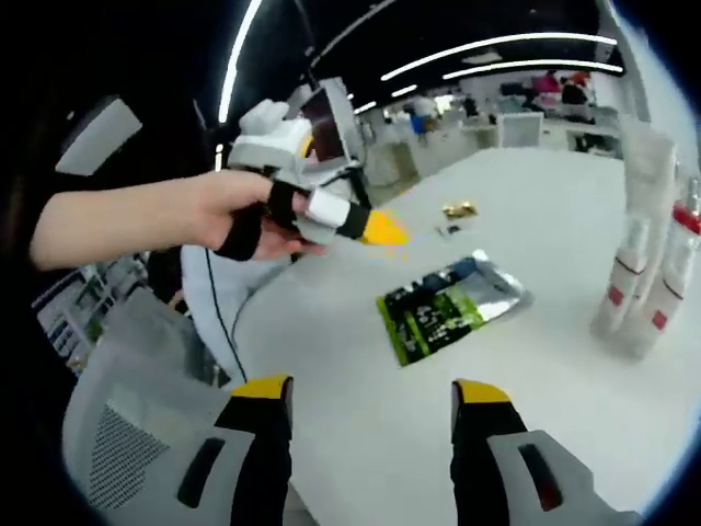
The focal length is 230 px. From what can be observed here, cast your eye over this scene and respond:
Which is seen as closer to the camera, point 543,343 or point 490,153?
point 543,343

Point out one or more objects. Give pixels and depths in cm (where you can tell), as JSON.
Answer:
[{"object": "pouch", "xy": [451, 307], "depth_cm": 24.0}, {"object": "grey mesh chair", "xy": [121, 438]}]

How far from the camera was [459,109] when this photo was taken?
281.1cm

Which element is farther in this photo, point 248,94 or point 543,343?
point 248,94

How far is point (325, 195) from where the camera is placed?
0.170 meters

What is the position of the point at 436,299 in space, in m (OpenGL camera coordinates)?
(0.085, -0.030, -0.258)

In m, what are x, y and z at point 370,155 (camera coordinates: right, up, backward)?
(0.115, 1.850, -3.279)

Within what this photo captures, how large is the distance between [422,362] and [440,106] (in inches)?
165.90

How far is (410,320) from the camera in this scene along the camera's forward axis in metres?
0.249

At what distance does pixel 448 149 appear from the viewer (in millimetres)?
2231

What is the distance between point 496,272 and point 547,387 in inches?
6.23

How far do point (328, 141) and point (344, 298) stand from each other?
48.7 cm

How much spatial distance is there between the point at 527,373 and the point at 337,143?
628mm

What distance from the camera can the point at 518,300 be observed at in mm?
205

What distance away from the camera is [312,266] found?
1.514 feet

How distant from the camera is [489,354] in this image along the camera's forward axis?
0.176m

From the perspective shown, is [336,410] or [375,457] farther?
[336,410]

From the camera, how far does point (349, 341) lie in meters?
0.257
